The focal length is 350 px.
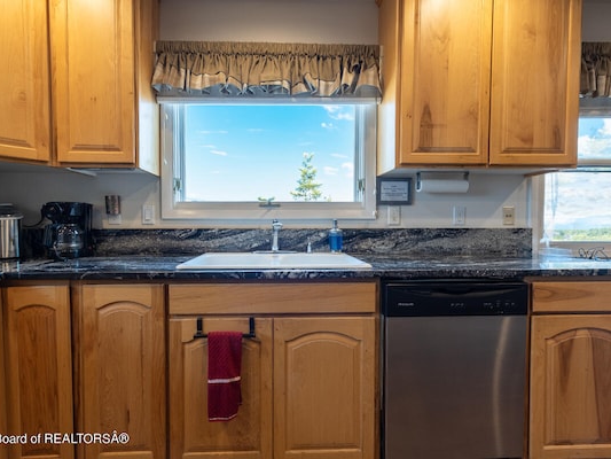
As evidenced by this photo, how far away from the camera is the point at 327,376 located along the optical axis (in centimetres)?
146

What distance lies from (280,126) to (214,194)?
1.85ft

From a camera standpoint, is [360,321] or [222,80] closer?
[360,321]

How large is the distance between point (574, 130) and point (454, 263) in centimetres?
86

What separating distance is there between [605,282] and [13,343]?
2.46m

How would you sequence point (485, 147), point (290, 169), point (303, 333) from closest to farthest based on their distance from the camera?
1. point (303, 333)
2. point (485, 147)
3. point (290, 169)

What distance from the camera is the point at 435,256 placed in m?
1.96

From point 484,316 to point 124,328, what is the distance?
1.47m

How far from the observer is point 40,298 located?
133 cm

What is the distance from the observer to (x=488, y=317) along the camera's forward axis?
1480 millimetres

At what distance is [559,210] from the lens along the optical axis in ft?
7.23

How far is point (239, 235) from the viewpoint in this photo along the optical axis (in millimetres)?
1975

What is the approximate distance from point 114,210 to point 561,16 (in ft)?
7.95

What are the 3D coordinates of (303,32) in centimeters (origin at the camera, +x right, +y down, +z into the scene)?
(-2, -111, 197)

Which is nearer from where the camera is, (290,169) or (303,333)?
(303,333)

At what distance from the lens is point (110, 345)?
1.37 meters

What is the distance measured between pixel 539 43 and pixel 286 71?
1.20m

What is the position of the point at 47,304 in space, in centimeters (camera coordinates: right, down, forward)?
(-103, 30, 133)

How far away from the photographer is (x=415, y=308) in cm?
144

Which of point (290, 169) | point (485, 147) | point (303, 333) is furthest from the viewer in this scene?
point (290, 169)

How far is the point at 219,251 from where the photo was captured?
196 cm

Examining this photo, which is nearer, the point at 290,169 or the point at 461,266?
the point at 461,266

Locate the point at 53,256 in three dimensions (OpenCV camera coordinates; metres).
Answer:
(-1.24, 0.13, 1.64)
